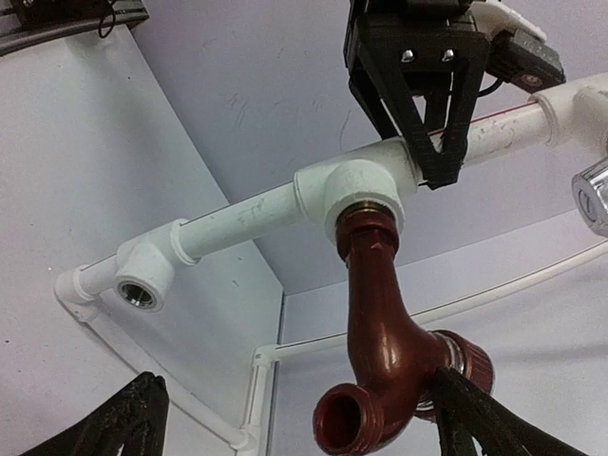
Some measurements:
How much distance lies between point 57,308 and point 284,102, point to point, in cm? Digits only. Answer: 49.9
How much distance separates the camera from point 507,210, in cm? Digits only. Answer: 71.7
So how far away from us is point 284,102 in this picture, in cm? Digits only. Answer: 58.1
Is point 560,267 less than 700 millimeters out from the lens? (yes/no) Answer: Yes
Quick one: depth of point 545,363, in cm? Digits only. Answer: 45.4
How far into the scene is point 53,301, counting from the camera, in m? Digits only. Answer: 0.253
